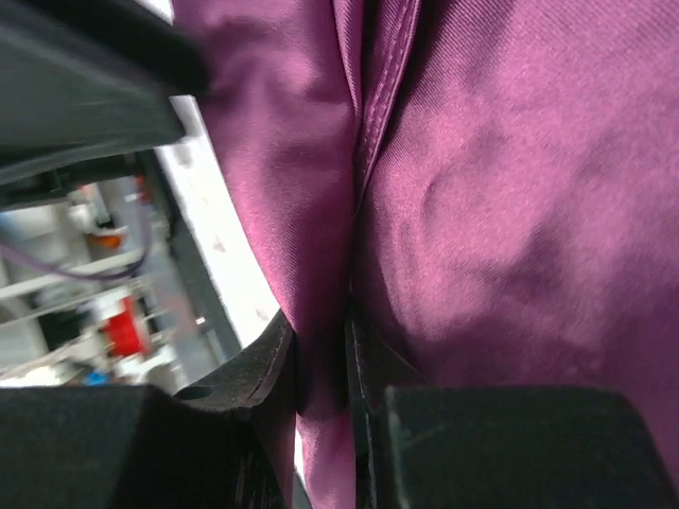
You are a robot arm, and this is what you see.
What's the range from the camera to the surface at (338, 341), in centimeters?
12.4

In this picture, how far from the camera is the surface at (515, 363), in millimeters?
93

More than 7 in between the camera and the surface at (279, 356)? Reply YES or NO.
NO

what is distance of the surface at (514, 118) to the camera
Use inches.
3.1

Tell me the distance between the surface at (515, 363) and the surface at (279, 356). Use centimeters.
5.3

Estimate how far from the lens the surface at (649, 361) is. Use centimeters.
7.0

